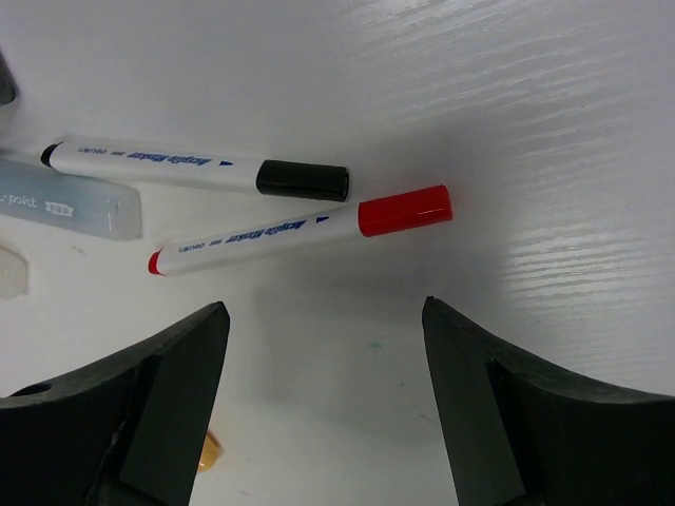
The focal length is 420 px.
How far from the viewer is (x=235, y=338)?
19.0 centimetres

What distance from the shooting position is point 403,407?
0.603 feet

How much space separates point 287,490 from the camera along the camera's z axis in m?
0.22

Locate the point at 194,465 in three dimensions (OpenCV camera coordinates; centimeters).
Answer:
(-4.0, 5.8, 11.5)

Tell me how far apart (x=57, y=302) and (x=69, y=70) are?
0.11 m

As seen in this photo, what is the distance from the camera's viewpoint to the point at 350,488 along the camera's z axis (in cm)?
21.1

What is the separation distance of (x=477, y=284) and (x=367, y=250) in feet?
0.14

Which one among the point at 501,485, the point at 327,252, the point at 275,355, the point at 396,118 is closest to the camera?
the point at 501,485

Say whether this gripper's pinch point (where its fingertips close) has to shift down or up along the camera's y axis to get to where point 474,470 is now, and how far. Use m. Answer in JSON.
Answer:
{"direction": "down", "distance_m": 0.031}

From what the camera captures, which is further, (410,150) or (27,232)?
(27,232)

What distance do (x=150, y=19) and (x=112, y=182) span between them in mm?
64

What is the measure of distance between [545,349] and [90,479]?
0.493ft

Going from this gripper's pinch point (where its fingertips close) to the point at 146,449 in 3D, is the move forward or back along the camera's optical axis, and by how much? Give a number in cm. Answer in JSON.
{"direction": "back", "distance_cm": 6.2}

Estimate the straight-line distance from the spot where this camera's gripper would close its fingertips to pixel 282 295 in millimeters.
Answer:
32

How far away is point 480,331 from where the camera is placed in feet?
0.36

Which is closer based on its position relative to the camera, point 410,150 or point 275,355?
point 410,150

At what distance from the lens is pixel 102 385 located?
0.08 meters

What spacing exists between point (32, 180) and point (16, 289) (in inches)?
2.76

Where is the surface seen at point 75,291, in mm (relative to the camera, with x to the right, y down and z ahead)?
(-128, 17, 200)

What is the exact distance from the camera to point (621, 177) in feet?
0.43

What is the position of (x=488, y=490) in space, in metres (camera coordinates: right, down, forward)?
(0.031, 0.049, 0.086)

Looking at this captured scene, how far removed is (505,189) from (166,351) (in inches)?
4.50

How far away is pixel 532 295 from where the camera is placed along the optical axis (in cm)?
15.1

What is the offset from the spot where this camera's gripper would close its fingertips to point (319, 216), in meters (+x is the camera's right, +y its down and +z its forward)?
(-0.002, -0.034, 0.005)

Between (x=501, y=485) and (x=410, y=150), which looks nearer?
(x=501, y=485)

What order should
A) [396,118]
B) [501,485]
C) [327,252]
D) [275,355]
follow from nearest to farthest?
1. [501,485]
2. [396,118]
3. [327,252]
4. [275,355]

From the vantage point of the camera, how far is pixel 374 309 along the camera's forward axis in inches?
6.61
